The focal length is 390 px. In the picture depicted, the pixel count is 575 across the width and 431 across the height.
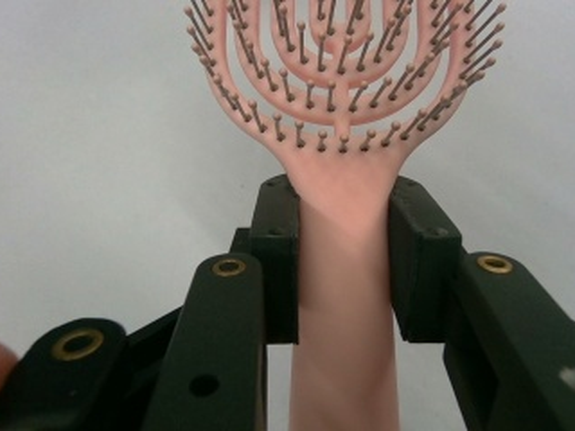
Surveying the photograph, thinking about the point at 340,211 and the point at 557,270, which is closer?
the point at 340,211

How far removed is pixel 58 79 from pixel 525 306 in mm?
269

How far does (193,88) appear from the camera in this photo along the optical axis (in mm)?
225

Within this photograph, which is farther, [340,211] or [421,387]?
[421,387]

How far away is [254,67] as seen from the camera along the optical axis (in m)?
0.087

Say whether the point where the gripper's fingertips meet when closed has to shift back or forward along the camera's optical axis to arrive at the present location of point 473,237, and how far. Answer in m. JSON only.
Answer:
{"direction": "forward", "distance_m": 0.063}

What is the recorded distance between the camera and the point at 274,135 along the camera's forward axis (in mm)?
86

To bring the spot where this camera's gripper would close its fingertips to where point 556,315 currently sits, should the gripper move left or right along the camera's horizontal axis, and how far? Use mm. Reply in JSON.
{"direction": "right", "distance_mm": 27}

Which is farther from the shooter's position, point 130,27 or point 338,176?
point 130,27

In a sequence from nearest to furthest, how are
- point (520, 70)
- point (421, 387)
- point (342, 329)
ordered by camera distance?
point (342, 329)
point (421, 387)
point (520, 70)

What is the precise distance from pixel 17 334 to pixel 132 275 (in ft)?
0.191

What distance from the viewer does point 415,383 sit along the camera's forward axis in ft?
0.517

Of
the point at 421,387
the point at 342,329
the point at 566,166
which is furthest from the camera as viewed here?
the point at 566,166

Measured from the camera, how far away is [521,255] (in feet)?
0.553

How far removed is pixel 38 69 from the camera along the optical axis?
0.245 metres

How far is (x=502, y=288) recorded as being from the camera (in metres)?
0.065

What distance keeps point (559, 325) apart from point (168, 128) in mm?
204

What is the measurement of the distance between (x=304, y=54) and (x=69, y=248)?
0.170 meters

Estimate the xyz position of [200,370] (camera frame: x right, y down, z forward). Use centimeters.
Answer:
(-1.1, 2.0, 5.1)

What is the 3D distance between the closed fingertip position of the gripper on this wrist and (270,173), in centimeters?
9.5

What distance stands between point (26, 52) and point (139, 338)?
25.9cm

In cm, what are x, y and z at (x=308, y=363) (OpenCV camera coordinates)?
(0.5, 3.2, 8.4)

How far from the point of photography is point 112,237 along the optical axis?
20.0 cm

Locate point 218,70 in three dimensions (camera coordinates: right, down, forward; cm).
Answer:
(-1.5, -3.2, 8.7)

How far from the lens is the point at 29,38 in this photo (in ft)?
0.839

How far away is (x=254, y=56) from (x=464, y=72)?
46 millimetres

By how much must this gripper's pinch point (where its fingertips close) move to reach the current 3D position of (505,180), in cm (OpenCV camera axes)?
(9.0, -2.3, 7.0)
